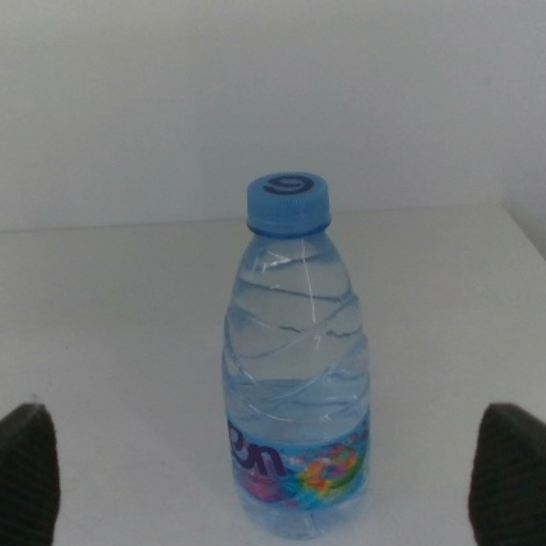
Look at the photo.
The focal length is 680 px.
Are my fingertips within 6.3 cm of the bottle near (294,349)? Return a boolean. false
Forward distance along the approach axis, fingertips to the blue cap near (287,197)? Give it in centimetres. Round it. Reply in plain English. Only counting the approach direction, the blue cap near (287,197) is forward of the fingertip plane by 14 cm.
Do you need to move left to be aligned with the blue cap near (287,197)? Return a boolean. false
